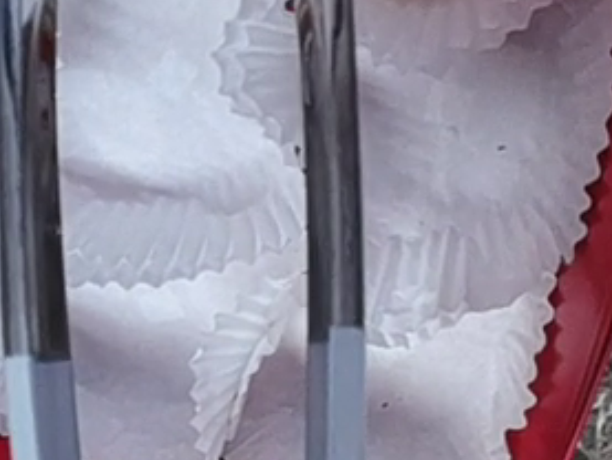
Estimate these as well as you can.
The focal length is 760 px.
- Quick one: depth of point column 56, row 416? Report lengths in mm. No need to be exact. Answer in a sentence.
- The z-distance from the camera to point column 56, row 416 is 69 mm.
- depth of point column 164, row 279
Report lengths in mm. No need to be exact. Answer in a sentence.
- The distance from the camera to point column 164, row 279 comes out to 150 mm.
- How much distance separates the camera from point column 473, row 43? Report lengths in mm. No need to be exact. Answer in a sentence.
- The z-distance from the camera to point column 473, row 43 is 134 mm.
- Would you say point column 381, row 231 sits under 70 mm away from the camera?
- No.
